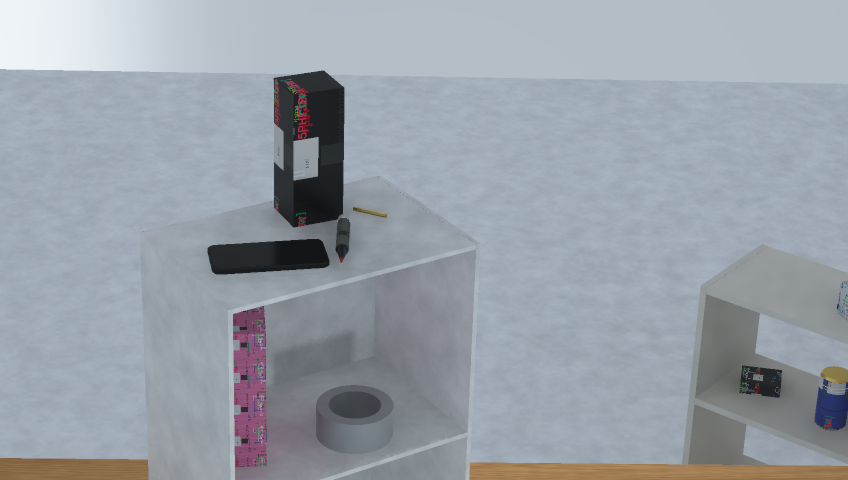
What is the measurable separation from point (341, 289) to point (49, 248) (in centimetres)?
321.0

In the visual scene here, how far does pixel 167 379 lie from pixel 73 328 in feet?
9.442

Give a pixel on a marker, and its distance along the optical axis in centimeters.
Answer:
(343, 236), 270.0 centimeters

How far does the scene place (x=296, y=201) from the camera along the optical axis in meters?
2.744

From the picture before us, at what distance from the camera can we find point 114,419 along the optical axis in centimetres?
513.9

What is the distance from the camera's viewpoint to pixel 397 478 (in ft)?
10.103

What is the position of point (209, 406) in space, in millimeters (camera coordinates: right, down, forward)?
(-289, 224, 2656)

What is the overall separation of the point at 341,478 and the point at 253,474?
15.40 inches

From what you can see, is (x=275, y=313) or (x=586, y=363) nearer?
(x=275, y=313)

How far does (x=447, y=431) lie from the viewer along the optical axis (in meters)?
2.865

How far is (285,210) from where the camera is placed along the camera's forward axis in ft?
9.107

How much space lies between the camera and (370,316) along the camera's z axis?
302.1 cm

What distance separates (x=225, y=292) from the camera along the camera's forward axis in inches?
101.61

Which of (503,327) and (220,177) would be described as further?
(220,177)

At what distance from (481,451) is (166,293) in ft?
8.056

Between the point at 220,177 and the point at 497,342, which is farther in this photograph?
the point at 220,177

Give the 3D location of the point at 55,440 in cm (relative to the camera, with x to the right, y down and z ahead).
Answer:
(-94.1, 51.2, 503.9)

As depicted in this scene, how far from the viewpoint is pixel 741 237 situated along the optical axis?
6.230 meters
